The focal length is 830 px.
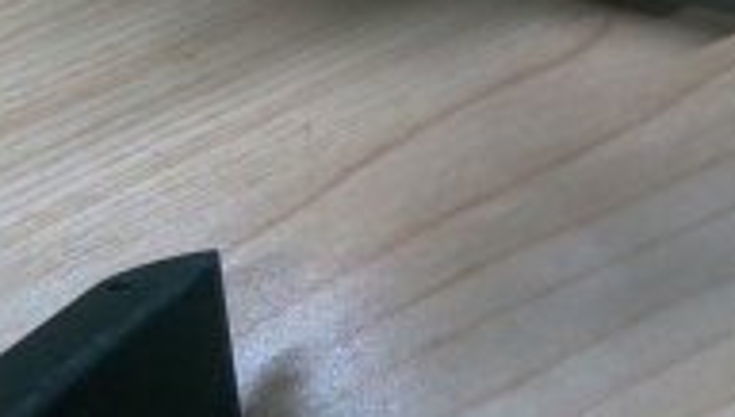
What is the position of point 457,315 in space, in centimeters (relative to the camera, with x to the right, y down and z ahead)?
(1.0, 1.2, 9.2)

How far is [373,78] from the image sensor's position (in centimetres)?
10.9

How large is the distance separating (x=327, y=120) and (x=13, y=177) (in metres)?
0.04

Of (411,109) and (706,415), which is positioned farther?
(411,109)

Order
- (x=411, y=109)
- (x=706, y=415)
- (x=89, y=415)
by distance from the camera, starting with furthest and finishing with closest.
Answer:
1. (x=411, y=109)
2. (x=706, y=415)
3. (x=89, y=415)

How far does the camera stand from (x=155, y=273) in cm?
7.3

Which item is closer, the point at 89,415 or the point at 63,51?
the point at 89,415

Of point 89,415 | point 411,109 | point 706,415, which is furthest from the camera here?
point 411,109

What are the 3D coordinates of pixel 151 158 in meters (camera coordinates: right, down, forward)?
(-0.025, -0.006, 0.108)

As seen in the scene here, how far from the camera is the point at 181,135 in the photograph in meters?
0.11

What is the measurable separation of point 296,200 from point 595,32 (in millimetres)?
44

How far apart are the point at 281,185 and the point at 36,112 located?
0.03 meters

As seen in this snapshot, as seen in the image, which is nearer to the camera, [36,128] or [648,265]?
[648,265]

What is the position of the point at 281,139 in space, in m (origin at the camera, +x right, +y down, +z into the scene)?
(-0.010, -0.008, 0.106)

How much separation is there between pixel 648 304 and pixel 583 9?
1.68 inches

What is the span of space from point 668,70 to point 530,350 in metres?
0.04

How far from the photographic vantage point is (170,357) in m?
0.07

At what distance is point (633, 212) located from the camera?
0.10m

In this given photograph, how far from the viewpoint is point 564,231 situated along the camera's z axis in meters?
0.10

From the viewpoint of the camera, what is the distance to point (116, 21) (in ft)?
0.39

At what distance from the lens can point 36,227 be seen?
10.5cm

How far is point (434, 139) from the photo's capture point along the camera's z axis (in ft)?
0.34
